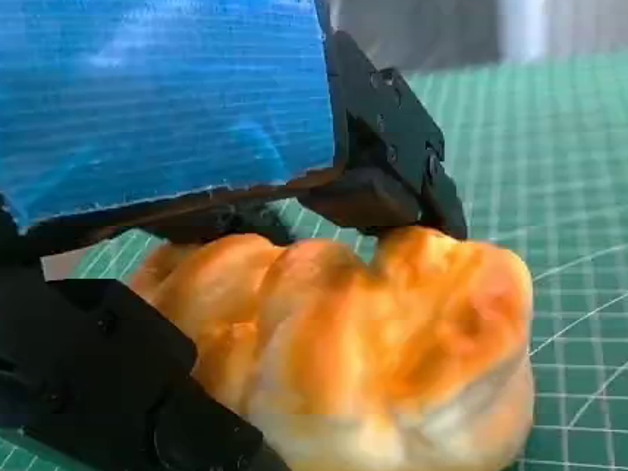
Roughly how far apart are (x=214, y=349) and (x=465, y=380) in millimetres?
53

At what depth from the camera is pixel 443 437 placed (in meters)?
0.107

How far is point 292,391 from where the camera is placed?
0.113m

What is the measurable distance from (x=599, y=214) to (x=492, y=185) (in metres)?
0.043

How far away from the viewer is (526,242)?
0.189m

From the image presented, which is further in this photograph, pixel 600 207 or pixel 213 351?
pixel 600 207

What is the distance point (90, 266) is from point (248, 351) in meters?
0.150

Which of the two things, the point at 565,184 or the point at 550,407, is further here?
the point at 565,184

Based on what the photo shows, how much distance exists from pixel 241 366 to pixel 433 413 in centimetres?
4.1

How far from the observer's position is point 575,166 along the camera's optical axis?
220mm

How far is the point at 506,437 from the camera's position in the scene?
11.2 cm

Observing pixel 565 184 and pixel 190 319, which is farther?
pixel 565 184

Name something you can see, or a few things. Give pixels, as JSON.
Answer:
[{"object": "bread", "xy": [369, 360]}]

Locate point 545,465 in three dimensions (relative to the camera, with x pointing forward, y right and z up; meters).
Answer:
(0.124, 0.052, -0.052)

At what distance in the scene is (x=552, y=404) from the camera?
5.38 inches

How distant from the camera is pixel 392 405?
0.109m

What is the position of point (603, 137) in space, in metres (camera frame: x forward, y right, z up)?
(0.231, 0.117, 0.040)

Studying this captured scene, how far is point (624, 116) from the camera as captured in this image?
0.788 feet
